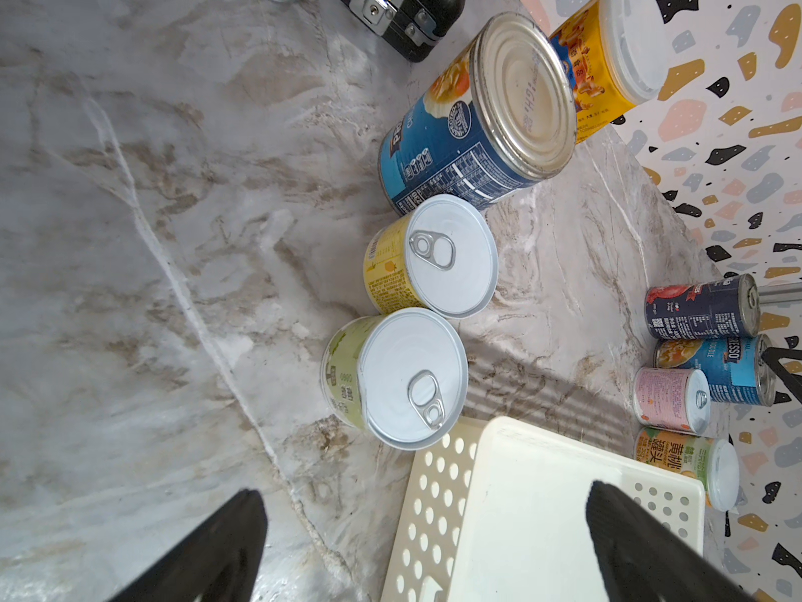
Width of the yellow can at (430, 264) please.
About 9.0cm across.
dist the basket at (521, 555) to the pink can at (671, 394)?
roughly 26.4cm
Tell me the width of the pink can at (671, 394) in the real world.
I'd put it at 9.5cm.
